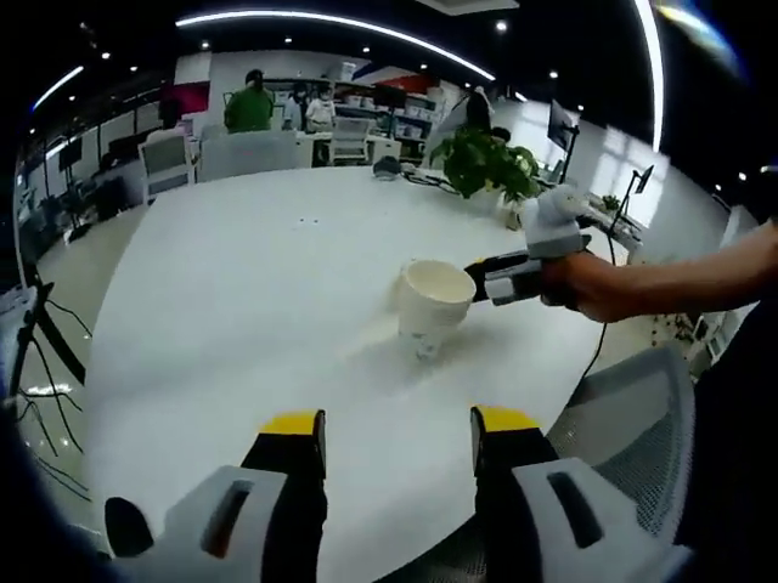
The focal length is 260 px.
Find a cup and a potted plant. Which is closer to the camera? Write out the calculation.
Cup: at (441, 306), depth ≈ 23.6 cm
Potted plant: at (481, 167), depth ≈ 72.4 cm
Depths: 23.6 < 72.4
Closer to the camera: cup
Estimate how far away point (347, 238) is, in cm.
53.1
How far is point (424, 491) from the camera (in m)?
0.185
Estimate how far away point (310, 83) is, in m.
3.524
